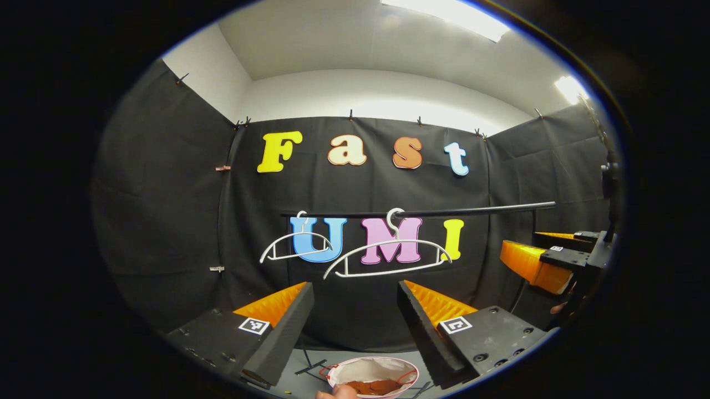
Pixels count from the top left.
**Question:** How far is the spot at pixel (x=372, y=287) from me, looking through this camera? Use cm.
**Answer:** 92 cm

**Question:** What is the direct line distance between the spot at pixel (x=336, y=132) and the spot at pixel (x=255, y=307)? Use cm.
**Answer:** 116 cm

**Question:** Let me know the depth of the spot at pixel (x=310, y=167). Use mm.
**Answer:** 1021 mm

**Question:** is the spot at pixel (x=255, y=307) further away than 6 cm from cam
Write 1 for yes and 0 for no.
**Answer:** 1

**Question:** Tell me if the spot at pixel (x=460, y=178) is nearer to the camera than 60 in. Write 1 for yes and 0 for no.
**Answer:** 1

